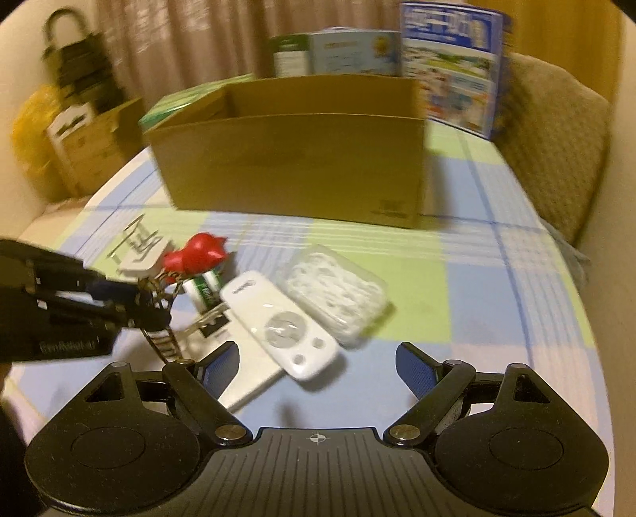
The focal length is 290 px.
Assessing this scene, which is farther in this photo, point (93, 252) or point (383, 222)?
point (93, 252)

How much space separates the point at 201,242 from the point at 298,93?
31.1cm

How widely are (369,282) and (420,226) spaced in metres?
0.129

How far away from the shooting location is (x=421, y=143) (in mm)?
241

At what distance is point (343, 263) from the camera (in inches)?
10.14

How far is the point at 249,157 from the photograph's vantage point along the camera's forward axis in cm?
29.9

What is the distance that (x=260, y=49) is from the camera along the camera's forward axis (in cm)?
115.8

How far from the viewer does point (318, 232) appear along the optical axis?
33.0 cm

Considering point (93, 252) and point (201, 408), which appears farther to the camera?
point (93, 252)

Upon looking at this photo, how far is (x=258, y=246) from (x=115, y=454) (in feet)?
0.954

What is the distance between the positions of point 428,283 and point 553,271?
16.1cm

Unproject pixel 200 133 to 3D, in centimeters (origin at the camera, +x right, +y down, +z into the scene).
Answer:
(-13.0, -15.8, 28.6)

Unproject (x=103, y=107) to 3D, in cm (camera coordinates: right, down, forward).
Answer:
(-136.4, -106.7, 129.5)

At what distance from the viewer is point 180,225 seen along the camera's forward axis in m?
0.369

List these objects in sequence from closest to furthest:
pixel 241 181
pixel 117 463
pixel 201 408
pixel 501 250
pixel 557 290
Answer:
1. pixel 117 463
2. pixel 201 408
3. pixel 557 290
4. pixel 501 250
5. pixel 241 181

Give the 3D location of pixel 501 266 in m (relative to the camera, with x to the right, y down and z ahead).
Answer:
(0.193, -0.010, 0.270)

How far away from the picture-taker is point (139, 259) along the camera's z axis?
28.1 cm

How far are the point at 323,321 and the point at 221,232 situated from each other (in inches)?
7.54

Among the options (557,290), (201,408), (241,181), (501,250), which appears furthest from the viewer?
(241,181)

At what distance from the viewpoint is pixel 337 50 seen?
0.444 metres

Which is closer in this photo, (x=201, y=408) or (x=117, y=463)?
(x=117, y=463)

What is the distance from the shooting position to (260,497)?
0.129 feet

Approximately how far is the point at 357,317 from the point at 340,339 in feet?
0.074
